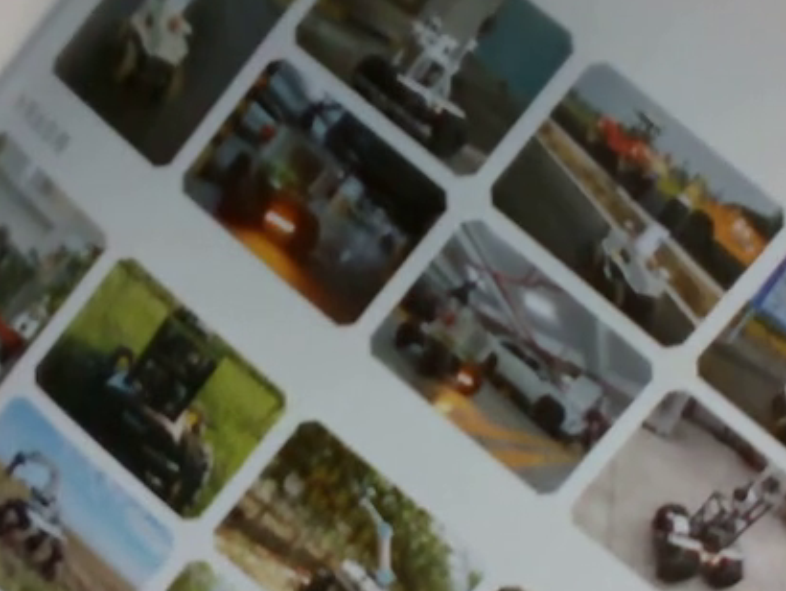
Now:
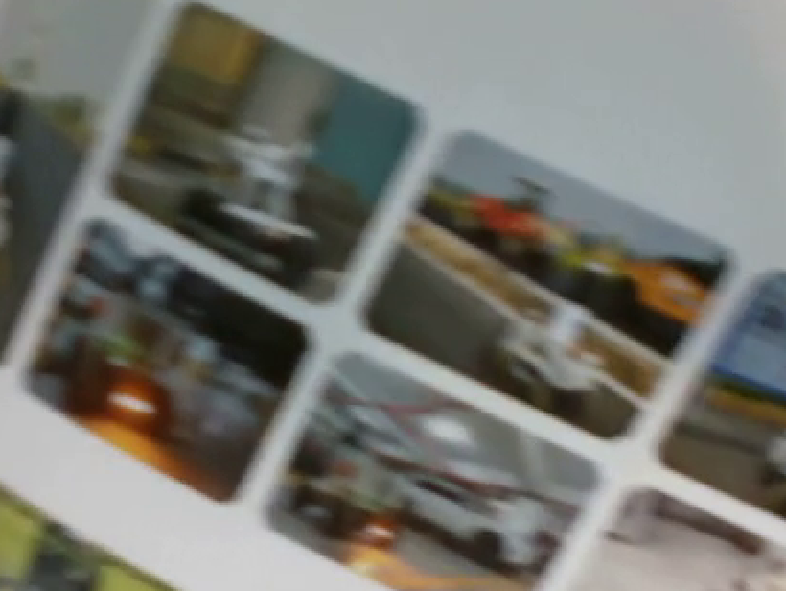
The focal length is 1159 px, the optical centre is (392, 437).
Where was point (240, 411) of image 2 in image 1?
[374, 250]
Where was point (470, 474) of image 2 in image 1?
[549, 348]
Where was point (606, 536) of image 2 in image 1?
[644, 426]
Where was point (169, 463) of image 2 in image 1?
[301, 281]
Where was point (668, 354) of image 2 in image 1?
[725, 285]
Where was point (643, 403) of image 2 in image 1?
[696, 321]
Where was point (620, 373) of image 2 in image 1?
[684, 291]
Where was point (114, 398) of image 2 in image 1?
[266, 214]
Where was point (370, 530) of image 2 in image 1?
[459, 377]
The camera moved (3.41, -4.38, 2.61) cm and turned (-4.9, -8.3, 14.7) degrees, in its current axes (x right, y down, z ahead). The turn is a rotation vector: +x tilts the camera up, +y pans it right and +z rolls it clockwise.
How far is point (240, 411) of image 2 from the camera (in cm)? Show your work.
In image 1: (374, 250)
Lens distortion: small
With the camera's turn undone = (374, 250) rotated by (4.9, 8.3, -14.7) degrees = (481, 136)
Shift in y = 136 - 411 = -275 px
Pixels from centre = 136 - 437 = -301 px
Depth = (focal length × move down - pixels from centre × move ahead) / shift = (1159 × (-4.38) - (-301) × 2.61) / (-275) = (-5076.42 - (-785.61)) / (-275) = -4290.81 / (-275) = 15.6 cm
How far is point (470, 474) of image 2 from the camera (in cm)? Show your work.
In image 1: (549, 348)
Lens distortion: small
With the camera's turn undone = (549, 348) rotated by (4.9, 8.3, -14.7) degrees = (683, 183)
Shift in y = 183 - 474 = -291 px
Pixels from centre = 183 - 437 = -254 px
Depth = (focal length × move down - pixels from centre × move ahead) / shift = (1159 × (-4.38) - (-254) × 2.61) / (-291) = (-5076.42 - (-662.94)) / (-291) = -4413.48 / (-291) = 15.2 cm
